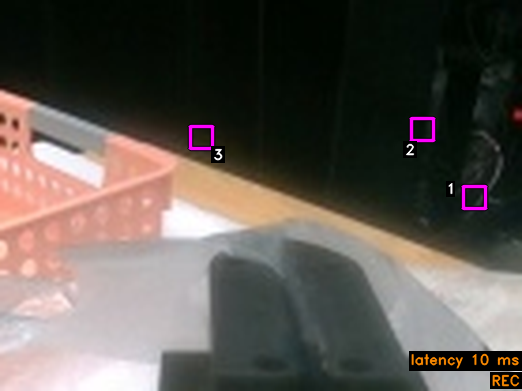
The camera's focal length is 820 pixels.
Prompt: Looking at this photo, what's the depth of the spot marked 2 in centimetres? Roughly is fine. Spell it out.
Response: one hundred ninety-two centimetres

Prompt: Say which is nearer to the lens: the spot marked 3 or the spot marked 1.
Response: the spot marked 3

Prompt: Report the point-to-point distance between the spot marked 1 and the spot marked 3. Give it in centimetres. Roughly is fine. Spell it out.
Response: eighty-two centimetres

